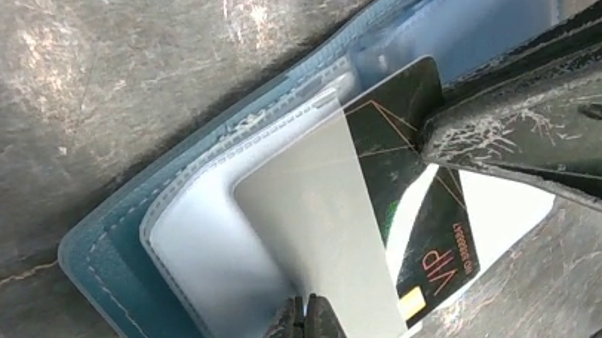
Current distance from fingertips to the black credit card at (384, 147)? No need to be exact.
About 5cm straight-line.
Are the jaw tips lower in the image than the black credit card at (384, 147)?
Yes.
